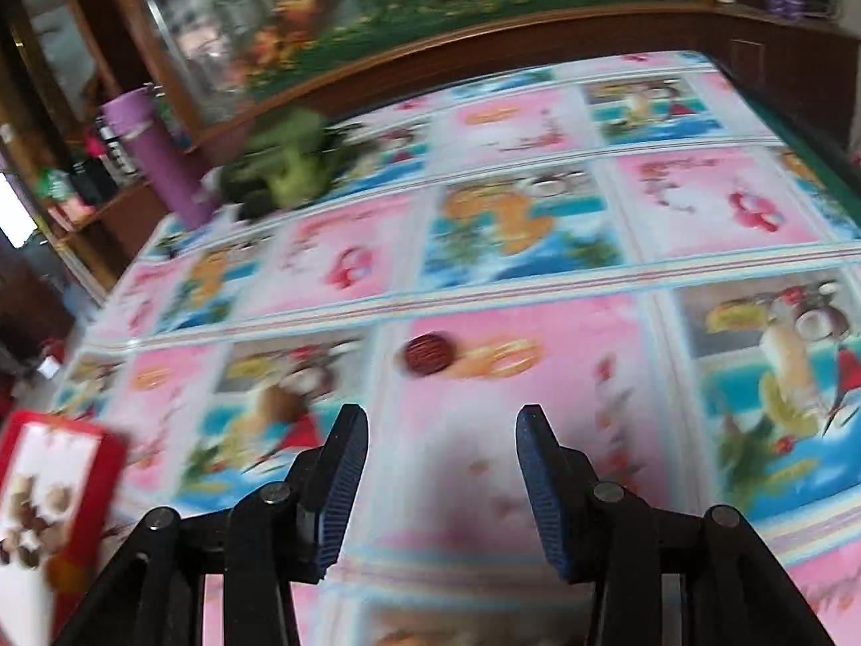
From the camera, how far is the red date? No need to be exact.
Answer:
Around 21 centimeters
To pick up the red date, how wide is it across? No need to be exact.
Answer:
Around 3 centimeters
